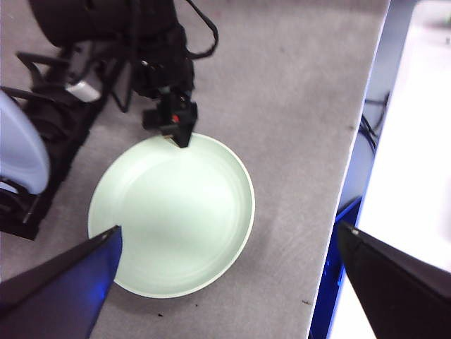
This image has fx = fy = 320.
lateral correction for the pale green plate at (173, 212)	Left
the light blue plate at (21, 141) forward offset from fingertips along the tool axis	0.220 m
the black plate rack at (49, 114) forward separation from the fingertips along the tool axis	0.331 m
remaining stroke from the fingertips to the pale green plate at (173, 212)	0.238 m
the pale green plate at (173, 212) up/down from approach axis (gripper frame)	0.117 m down
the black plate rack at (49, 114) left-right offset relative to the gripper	0.252 m to the left
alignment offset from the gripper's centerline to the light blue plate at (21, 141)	0.225 m to the left; 0.021 m down
